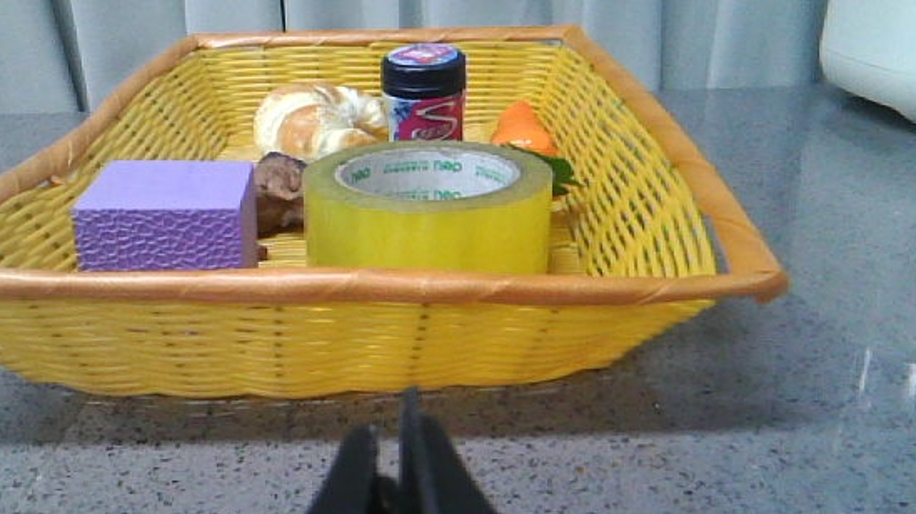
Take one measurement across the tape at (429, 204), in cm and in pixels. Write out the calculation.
True size ≈ 10.2 cm
Opposite edges: (306, 200), (551, 211)
Apparent size = √((551 − 306)² + (211 − 200)²) = 245 px
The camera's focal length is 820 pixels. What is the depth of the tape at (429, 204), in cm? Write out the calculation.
Distance from the camera = focal length × true size ÷ apparent size = 820 × 10.2 ÷ 245 = 34.1 cm
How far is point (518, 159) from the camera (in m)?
0.378
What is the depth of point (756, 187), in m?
0.497
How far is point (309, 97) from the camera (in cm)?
50.2
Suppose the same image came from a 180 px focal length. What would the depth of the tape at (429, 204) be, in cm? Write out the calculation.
Distance from the camera = focal length × true size ÷ apparent size = 180 × 10.2 ÷ 245 = 7.5 cm
